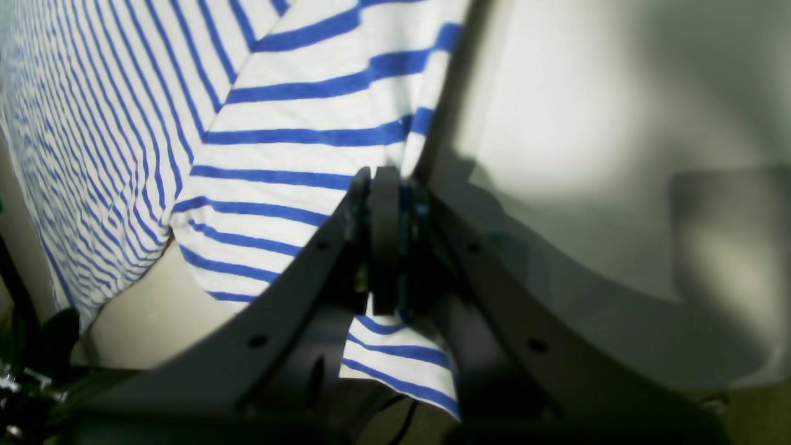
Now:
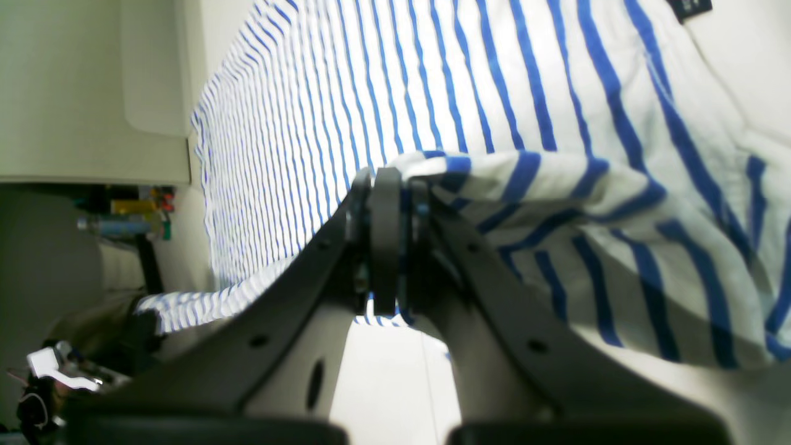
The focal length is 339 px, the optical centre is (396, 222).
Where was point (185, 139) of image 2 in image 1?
out of view
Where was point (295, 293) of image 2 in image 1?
on the gripper
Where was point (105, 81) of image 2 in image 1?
out of view
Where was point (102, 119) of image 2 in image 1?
out of view
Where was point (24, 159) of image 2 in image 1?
out of view
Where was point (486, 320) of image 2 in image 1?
on the gripper
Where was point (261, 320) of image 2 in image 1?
on the gripper
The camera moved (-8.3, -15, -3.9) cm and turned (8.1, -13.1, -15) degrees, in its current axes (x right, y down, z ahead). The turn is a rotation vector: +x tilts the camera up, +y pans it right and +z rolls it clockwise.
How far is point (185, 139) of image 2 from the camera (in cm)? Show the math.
In image 1: out of view, so can't triangulate
Depth by eye ≈ 71.7 cm
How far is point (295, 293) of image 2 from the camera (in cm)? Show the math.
In image 1: it moves with the camera, so can't triangulate
Depth by eye ≈ 7.0 cm
